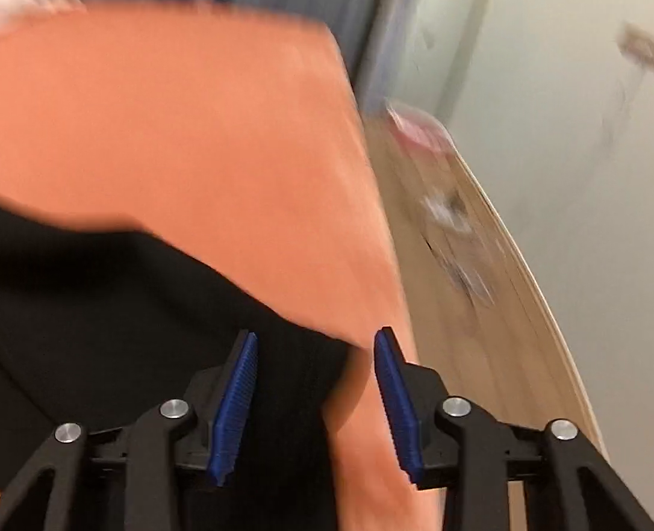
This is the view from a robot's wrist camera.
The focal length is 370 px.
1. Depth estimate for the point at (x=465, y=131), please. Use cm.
About 180.1 cm
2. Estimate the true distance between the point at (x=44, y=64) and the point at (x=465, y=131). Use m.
About 1.889 m
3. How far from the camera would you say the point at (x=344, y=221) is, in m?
About 0.322 m
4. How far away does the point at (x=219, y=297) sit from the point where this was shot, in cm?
About 19.5 cm
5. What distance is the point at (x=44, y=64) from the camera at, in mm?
About 461 mm
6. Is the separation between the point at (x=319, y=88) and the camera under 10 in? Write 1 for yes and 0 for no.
0
